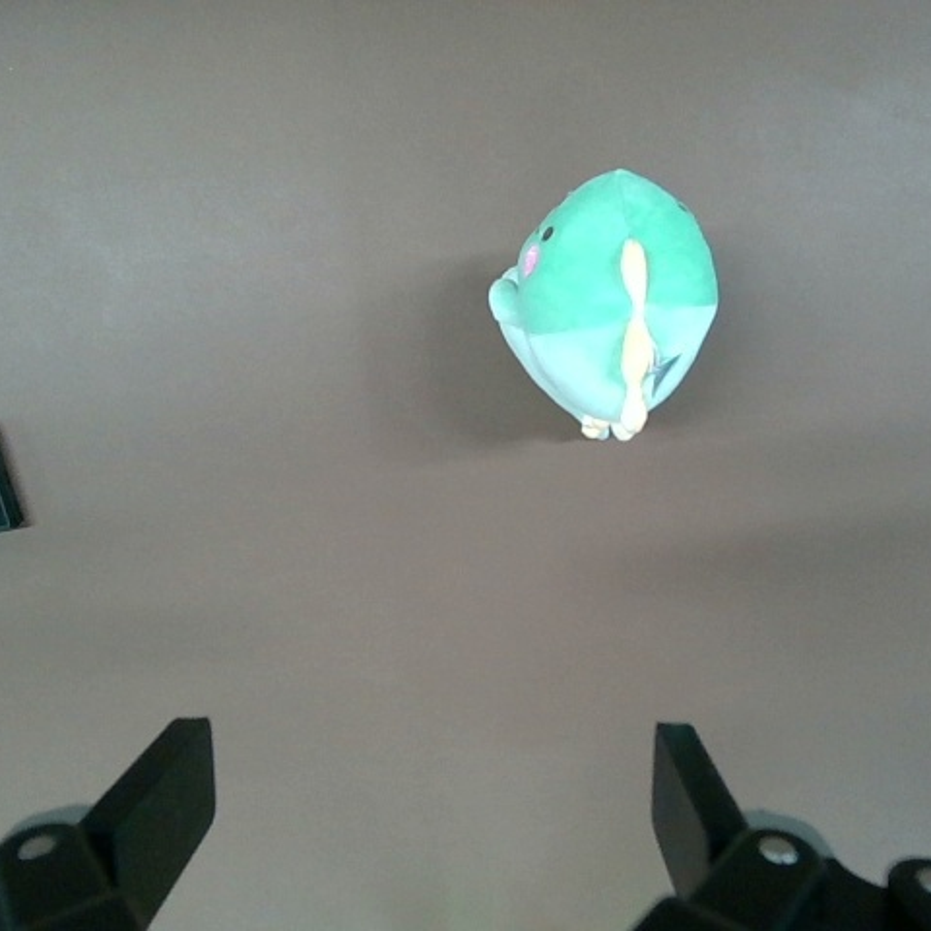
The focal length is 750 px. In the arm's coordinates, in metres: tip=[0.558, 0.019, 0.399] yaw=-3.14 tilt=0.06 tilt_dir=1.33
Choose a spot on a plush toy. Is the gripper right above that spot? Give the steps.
Plush toy: pixel (604, 309)
Where the gripper would land: (477, 453)
Gap right in the image ≈ 0.066 m
Gap up in the image ≈ 0.100 m
Image right, in the arm's axes = (cos(yaw), sin(yaw)) = (cos(-3.14), sin(-3.14)) = (-1.000, -0.002)
Image up, in the arm's axes = (-sin(yaw), cos(yaw)) = (0.002, -1.000)
Move = gap right × image right + gap up × image up = 0.066 × (-1.000, -0.002) + 0.100 × (0.002, -1.000) = (-0.066, -0.100) m
Target = tip + move = (0.558, 0.019) + (-0.066, -0.100) = (0.492, -0.081) m
Distance to move = √((-0.066)² + (-0.100)²) = 0.120 m
Lined up (within 0.02 m)? 0.120 ≥ 0.02, so no
